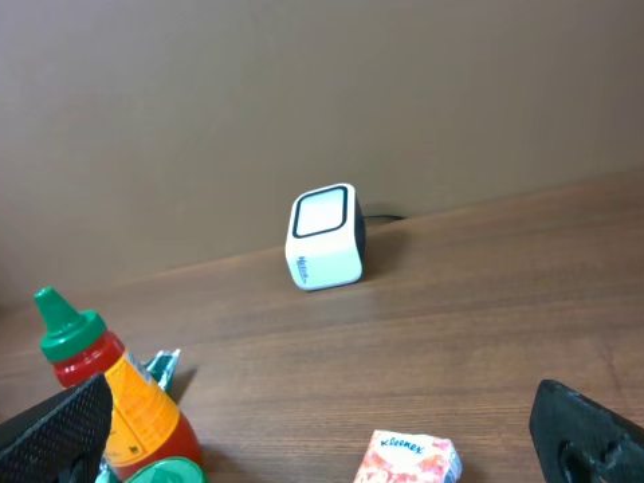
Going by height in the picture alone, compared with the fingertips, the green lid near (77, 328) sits higher.
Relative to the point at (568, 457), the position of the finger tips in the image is higher.
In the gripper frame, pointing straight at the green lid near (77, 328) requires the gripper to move down.
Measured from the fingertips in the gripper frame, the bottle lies 122 mm left, 184 mm down and 151 mm forward.
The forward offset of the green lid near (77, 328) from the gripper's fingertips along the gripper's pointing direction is 162 mm.
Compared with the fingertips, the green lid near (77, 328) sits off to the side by 162 mm left.
